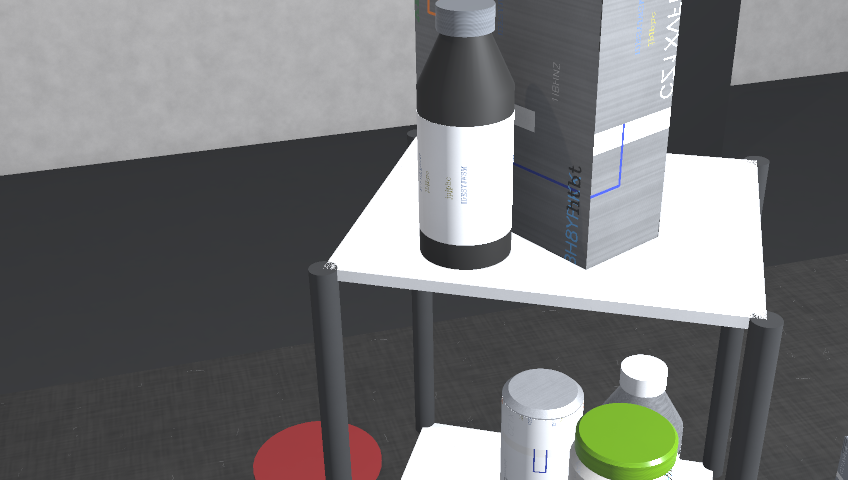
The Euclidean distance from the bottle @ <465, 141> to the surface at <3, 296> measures 225 centimeters.
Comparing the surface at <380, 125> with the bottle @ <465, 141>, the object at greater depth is the surface at <380, 125>.
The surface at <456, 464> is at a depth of 80 centimeters.
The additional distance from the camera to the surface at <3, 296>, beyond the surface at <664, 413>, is 183 centimeters.
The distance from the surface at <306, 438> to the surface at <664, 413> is 31 centimeters.
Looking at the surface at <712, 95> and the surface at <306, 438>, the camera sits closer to the surface at <306, 438>.
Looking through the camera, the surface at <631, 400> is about 66 centimeters away.
